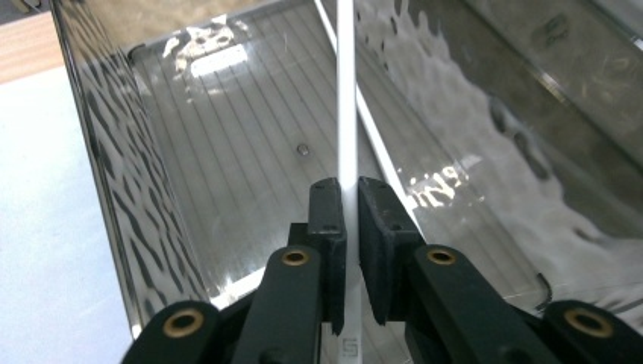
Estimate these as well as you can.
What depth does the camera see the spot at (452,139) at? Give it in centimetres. about 17.9 centimetres
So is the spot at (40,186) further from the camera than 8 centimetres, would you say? yes
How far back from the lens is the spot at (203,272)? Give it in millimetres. about 161 millimetres
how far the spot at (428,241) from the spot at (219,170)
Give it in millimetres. about 119 millimetres
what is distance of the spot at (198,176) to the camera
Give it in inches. about 7.2 inches
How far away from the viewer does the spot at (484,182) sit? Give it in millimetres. about 172 millimetres
